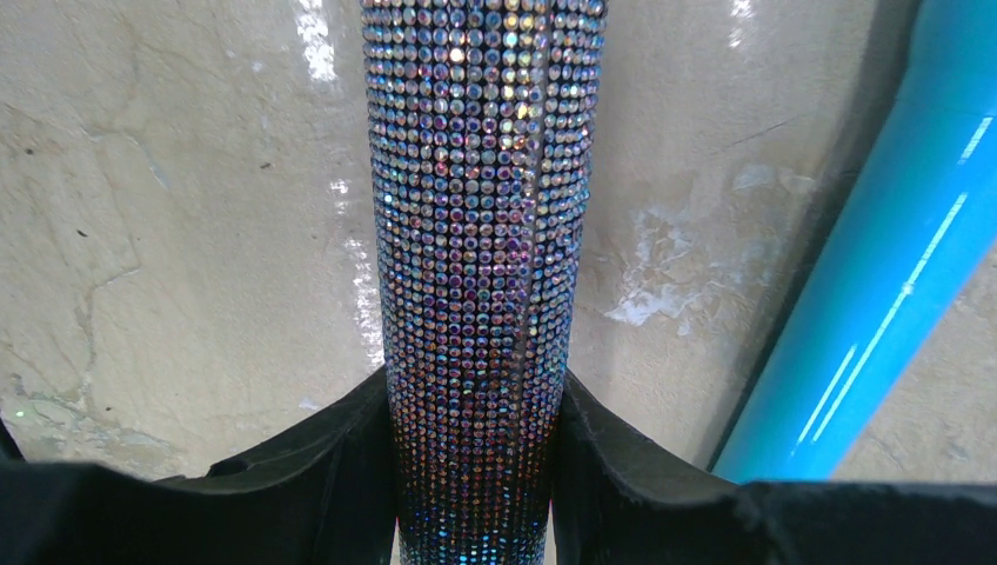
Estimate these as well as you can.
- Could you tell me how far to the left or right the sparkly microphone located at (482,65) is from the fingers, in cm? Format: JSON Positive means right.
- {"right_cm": 0.4}
